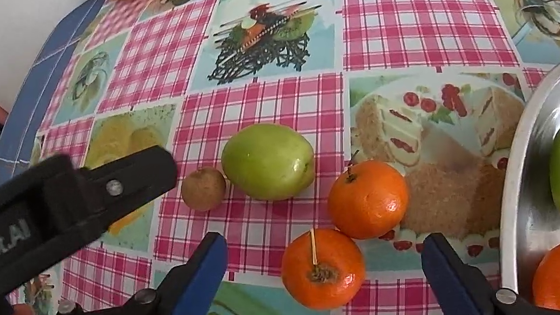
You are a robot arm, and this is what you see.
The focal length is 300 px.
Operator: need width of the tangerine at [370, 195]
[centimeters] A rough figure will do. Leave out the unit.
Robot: 3
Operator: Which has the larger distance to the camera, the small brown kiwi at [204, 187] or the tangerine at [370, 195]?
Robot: small brown kiwi
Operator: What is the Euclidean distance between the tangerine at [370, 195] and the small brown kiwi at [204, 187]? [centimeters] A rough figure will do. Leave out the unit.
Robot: 9
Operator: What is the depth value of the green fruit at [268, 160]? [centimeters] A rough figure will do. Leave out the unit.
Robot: 13
